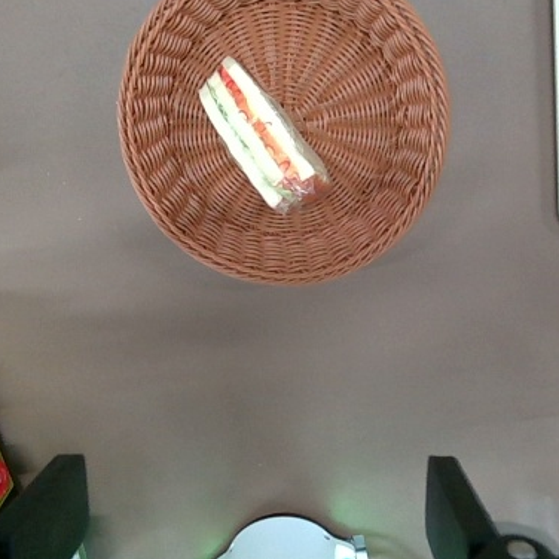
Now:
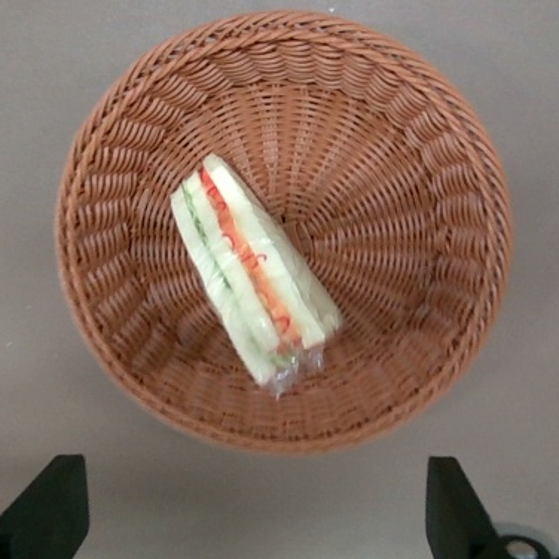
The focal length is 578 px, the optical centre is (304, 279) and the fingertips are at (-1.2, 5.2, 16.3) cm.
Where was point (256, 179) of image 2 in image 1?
[260, 75]
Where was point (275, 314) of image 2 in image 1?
[279, 160]
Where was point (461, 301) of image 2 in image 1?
[416, 160]
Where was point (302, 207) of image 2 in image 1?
[296, 95]
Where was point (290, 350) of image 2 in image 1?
[291, 183]
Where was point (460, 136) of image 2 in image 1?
[406, 31]
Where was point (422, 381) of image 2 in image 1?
[391, 222]
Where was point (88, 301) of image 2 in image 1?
[143, 172]
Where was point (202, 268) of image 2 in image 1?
[226, 137]
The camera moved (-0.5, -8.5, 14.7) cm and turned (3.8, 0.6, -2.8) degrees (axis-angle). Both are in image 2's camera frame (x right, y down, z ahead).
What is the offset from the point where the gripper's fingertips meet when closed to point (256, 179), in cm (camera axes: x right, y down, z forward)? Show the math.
In image 1: (260, 75)
Lens distortion: small
Without the rotation = (260, 75) rotated by (-3.8, -0.6, 2.8) degrees = (264, 115)
Shift in y = 115 - 179 = -64 px
Pixels from centre = 115 - 279 = -164 px
Depth = (focal length · move down - pixels from centre · move ahead) / shift = (578 · (-8.5) - (-164) · 14.7) / (-64) = (-4913 - (-2410.8)) / (-64) = -2502.2 / (-64) = 39.1 cm
Right of the camera = (x - centre x) · depth / focal length = (256 - 304) · 39.1 / 578 = -3.2 cm
Down from the camera = (y - centre y) · depth / focal length = (179 - 279) · 39.1 / 578 = -6.8 cm
Offset = (right, down, depth) - fingertips = (-3.2, -6.8, 39.1) - (-1.2, 5.2, 16.3) = (-2.0, -12.0, 22.8) cm
Would closing now pinch that exact spot? no
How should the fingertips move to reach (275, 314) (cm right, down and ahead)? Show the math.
In image 1: (279, 160)
Lens distortion: small
Without the rotation = (279, 160) rotated by (-3.8, -0.6, 2.8) degrees = (278, 198)
Shift in y = 198 - 314 = -116 px
Pixels from centre = 198 - 279 = -81 px
Depth = (focal length · move down - pixels from centre · move ahead) / shift = (578 · (-8.5) - (-81) · 14.7) / (-116) = (-4913 - (-1190.7)) / (-116) = -3722.3 / (-116) = 32.1 cm
Right of the camera = (x - centre x) · depth / focal length = (275 - 304) · 32.1 / 578 = -1.6 cm
Down from the camera = (y - centre y) · depth / focal length = (314 - 279) · 32.1 / 578 = 1.9 cm
Offset = (right, down, depth) - fingertips = (-1.6, 1.9, 32.1) - (-1.2, 5.2, 16.3) = (-0.4, -3.3, 15.8) cm
Would closing now pinch that exact spot? no
